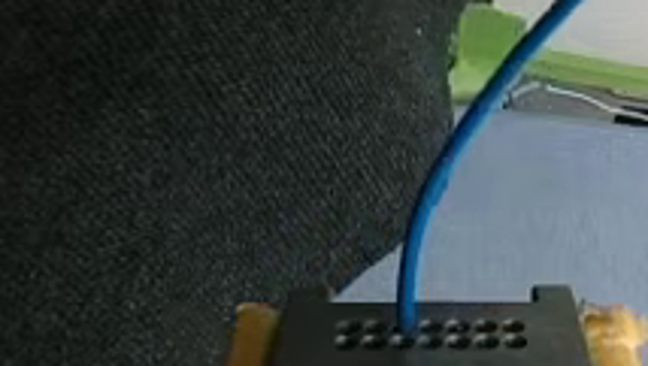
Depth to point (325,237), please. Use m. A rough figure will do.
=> 0.43 meters or so.
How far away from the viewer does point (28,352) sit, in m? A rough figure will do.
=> 0.34 meters from the camera.
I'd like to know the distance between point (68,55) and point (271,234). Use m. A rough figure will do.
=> I'd say 0.12 meters.
